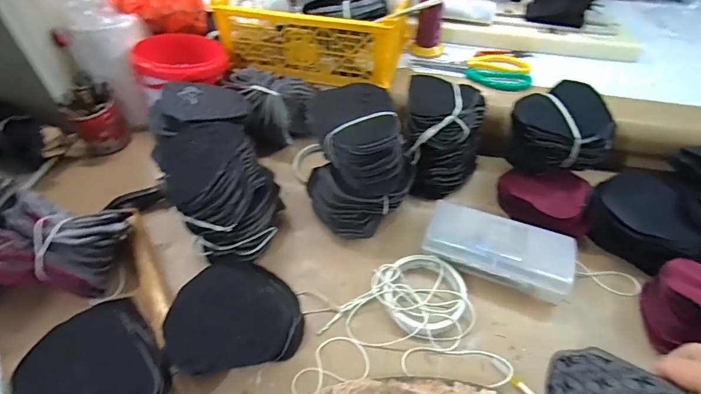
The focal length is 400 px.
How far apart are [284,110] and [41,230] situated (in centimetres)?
31.6

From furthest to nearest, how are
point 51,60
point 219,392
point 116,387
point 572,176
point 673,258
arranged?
1. point 51,60
2. point 572,176
3. point 673,258
4. point 219,392
5. point 116,387

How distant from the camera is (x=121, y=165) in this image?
0.60 m

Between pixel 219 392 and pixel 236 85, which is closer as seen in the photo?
pixel 219 392

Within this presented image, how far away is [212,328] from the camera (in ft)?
1.23

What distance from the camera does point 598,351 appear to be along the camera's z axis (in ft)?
0.93

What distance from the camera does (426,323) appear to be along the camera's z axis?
415 mm

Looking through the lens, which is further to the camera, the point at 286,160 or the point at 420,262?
the point at 286,160

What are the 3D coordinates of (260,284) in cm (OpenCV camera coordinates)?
(-9.0, 8.7, 39.7)

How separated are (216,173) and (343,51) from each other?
286mm

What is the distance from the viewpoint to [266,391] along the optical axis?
38.8 centimetres

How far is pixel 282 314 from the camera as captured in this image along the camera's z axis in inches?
15.51

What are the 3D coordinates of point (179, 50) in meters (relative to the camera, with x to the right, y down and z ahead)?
(-0.243, -0.208, 0.569)

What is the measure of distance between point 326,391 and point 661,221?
0.42m

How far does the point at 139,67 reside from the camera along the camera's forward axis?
545 millimetres

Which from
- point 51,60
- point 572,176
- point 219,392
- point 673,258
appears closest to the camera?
point 219,392

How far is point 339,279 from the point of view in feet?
1.54

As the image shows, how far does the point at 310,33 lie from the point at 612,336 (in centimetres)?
52.1

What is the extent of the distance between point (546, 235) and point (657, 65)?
1.544 feet

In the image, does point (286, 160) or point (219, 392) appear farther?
point (286, 160)

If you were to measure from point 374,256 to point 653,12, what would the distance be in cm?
68.5

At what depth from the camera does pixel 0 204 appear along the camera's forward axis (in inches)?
16.00

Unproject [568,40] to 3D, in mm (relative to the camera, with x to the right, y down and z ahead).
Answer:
(355, -256, 651)
